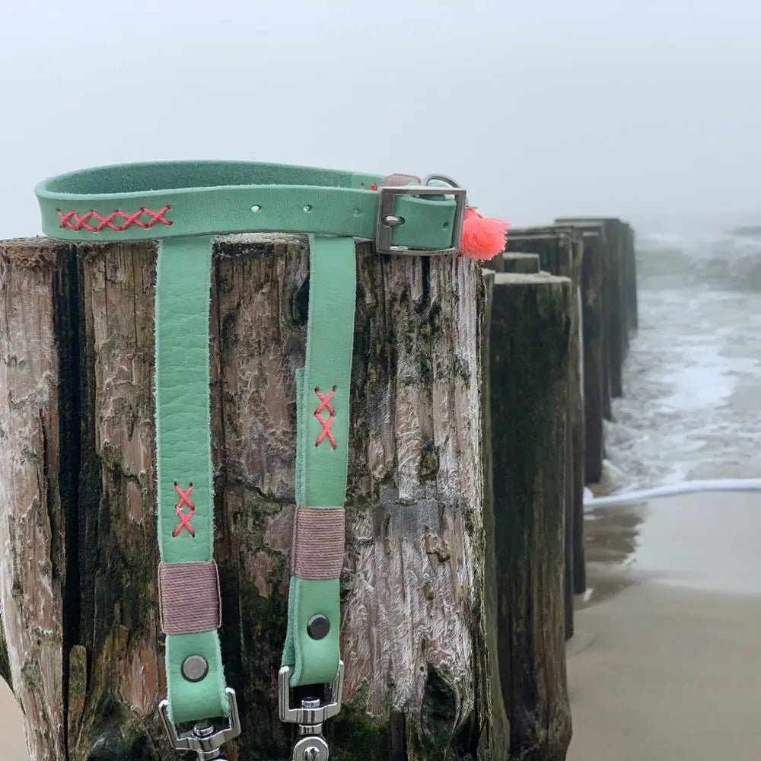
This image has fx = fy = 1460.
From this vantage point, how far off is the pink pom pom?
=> 0.677m
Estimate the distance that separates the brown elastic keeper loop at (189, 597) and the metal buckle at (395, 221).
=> 0.191m
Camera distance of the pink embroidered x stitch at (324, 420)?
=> 0.653m
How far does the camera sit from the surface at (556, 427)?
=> 1.161m
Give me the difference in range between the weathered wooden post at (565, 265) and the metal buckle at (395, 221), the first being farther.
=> 1.203m
